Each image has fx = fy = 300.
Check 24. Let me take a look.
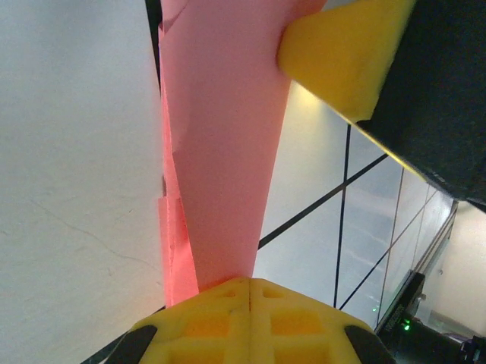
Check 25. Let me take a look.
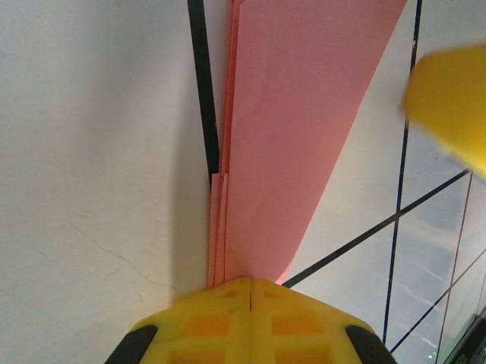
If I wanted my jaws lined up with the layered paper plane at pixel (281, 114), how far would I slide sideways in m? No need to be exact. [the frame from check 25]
0.01 meters to the right
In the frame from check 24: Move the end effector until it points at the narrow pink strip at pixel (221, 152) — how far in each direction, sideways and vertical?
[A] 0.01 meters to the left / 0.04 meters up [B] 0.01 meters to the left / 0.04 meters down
[A]
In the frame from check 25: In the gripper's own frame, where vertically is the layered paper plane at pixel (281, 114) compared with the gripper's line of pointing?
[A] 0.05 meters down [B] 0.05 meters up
[B]
